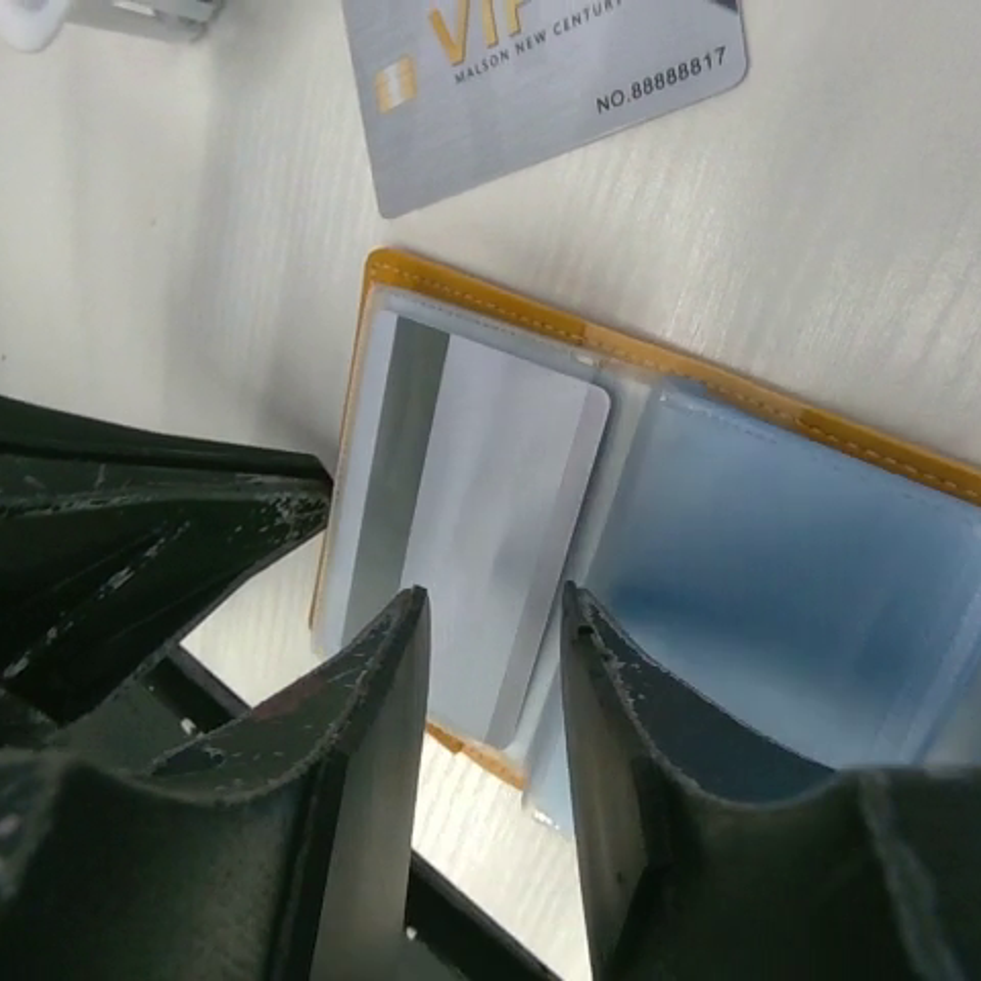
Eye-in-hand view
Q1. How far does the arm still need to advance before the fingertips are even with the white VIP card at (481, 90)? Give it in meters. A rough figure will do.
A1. About 0.09 meters, forward only.

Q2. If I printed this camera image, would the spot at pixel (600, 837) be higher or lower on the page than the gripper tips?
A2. The spot at pixel (600, 837) is lower in the camera image.

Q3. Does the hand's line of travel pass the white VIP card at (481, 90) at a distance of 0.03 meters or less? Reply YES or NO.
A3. NO

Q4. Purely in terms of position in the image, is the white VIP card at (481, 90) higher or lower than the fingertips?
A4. The white VIP card at (481, 90) is higher in the image.

